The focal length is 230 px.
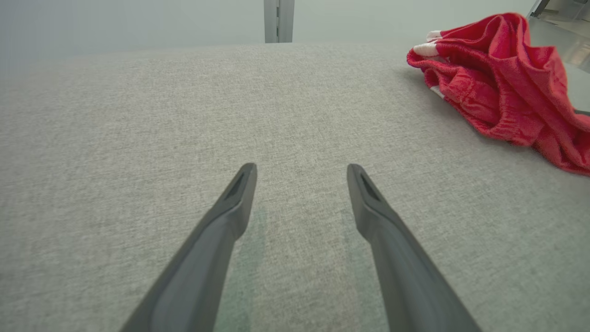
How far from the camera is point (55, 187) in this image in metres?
0.120

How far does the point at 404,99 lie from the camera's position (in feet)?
0.690

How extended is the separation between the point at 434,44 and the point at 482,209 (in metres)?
0.157

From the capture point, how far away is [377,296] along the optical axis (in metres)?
0.101

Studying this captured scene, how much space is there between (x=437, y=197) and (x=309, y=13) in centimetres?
58.2

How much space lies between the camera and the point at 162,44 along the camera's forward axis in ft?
1.649

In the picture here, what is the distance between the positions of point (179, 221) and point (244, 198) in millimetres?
53

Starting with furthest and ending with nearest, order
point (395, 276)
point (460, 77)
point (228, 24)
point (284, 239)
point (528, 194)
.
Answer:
point (228, 24), point (460, 77), point (528, 194), point (284, 239), point (395, 276)

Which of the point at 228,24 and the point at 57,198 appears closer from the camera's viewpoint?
the point at 57,198

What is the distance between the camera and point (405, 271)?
61mm

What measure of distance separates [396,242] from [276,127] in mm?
121

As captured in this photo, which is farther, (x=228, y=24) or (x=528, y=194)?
(x=228, y=24)

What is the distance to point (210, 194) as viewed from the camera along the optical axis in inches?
4.95

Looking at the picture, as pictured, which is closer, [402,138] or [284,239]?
[284,239]

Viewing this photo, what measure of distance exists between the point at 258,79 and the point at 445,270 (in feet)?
0.671

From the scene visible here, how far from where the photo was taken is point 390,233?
70 millimetres

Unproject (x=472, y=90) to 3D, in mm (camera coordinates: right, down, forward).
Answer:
(141, -55, 175)

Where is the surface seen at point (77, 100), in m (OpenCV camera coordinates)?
(-0.181, -0.049, 0.176)

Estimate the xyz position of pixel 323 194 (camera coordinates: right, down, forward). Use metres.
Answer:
(0.016, 0.021, 0.132)

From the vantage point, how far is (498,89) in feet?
0.571

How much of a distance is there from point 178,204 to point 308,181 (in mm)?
74

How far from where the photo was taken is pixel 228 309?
0.093 metres

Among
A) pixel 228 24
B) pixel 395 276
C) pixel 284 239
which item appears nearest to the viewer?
pixel 395 276
